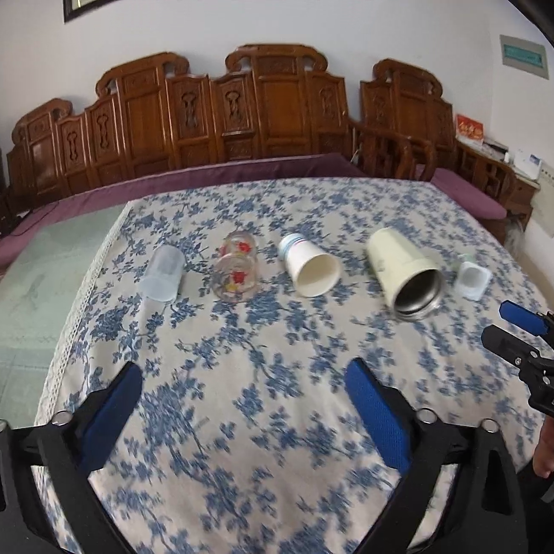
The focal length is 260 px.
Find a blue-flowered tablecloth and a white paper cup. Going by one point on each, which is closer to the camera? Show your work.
Blue-flowered tablecloth: pixel (245, 384), depth ~ 28.3 cm
White paper cup: pixel (310, 266), depth ~ 34.2 cm
Comparison: 28.3 < 34.2
Closer to the camera: blue-flowered tablecloth
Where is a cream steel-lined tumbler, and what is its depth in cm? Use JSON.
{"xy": [404, 273], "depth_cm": 27.9}
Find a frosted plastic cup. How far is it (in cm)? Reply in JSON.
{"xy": [163, 275], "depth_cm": 36.5}
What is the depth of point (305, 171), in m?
1.033
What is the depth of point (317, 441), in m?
0.226
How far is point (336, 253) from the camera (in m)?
0.436
